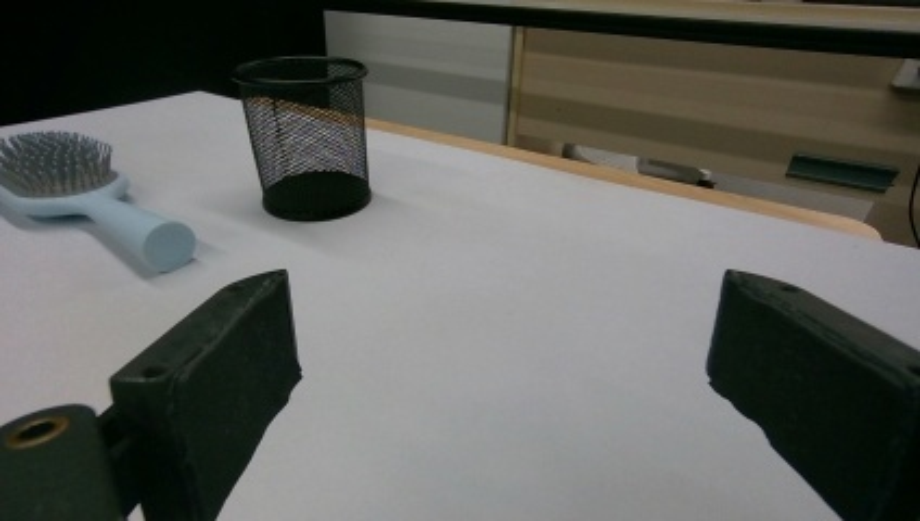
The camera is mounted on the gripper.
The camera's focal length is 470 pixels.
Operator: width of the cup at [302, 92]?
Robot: approximately 3.1in
